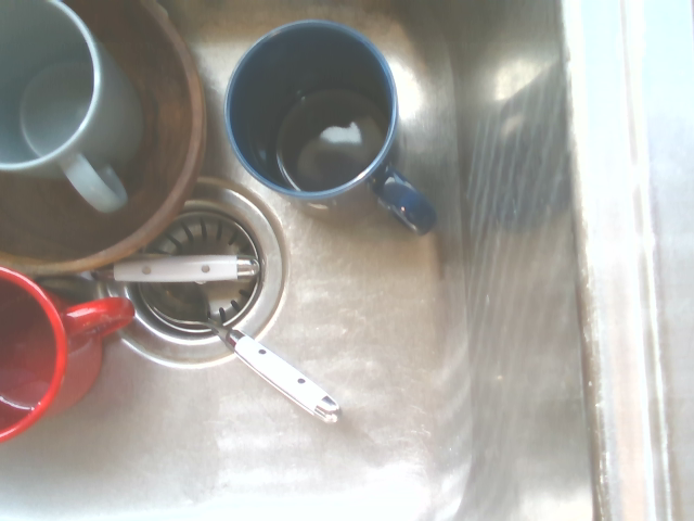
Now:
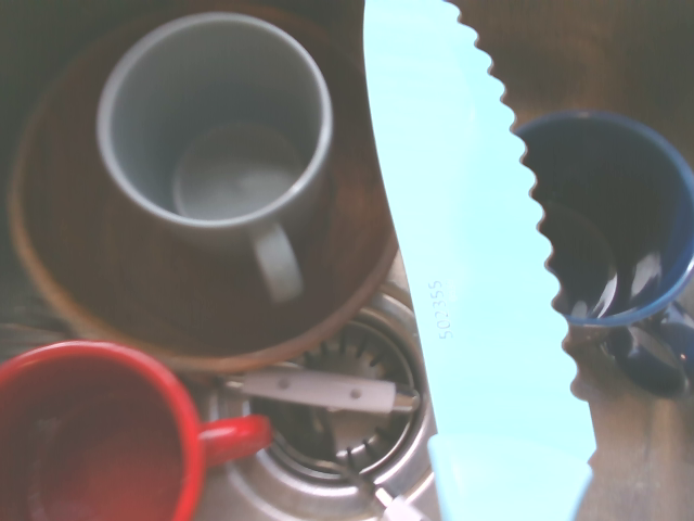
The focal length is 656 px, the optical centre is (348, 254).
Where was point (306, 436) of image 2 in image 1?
[177, 305]
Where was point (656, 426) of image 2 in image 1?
[435, 256]
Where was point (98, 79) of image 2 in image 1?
out of view
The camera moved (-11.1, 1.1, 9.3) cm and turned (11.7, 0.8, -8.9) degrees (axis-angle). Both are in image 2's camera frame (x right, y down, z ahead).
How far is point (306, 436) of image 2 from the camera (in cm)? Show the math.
Same point in image 1: (177, 305)
Lens distortion: small
Without the rotation = (177, 305) rotated by (-11.7, -0.8, 8.9) degrees = (145, 414)
Parallax in x = 145 − 306 = -161 px
Pixels from centre = 145 − 348 = -203 px
Depth = (focal length × move right − pixels from centre × move ahead) / parallax = (656 × (-11.1) − (-203) × 9.3) / (-161) = (-7281.6 − (-1887.9)) / (-161) = -5393.7 / (-161) = 33.5 cm
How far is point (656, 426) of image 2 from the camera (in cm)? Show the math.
Same point in image 1: (435, 256)
Lens distortion: small
Without the rotation = (435, 256) rotated by (-11.7, -0.8, 8.9) degrees = (416, 404)
Parallax in x = 416 − 656 = -240 px
Pixels from centre = 416 − 348 = 68 px
Depth = (focal length × move right − pixels from centre × move ahead) / parallax = (656 × (-11.1) − 68 × 9.3) / (-240) = (-7281.6 − 632.4) / (-240) = -7914 / (-240) = 33.0 cm
